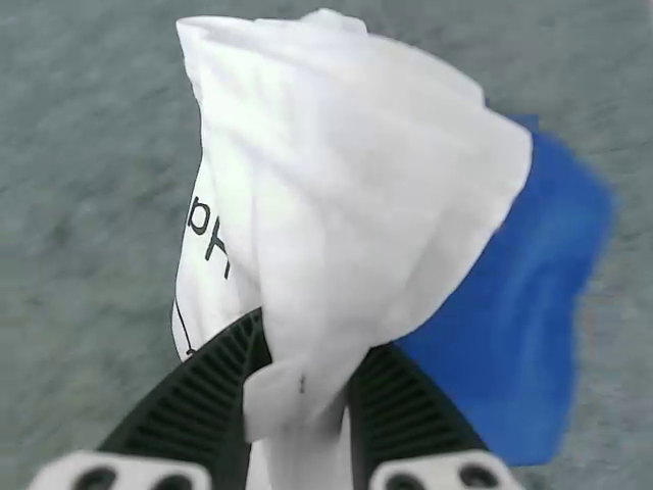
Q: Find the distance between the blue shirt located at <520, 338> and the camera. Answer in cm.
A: Maybe 23.8 centimetres.
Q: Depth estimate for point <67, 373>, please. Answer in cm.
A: 26.3 centimetres, roughly.
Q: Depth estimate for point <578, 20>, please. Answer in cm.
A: Around 36.2 centimetres.
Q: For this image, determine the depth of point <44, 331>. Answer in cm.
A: Around 26.3 centimetres.
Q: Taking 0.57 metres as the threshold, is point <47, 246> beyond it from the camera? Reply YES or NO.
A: NO
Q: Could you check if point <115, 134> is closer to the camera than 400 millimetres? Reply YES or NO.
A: YES
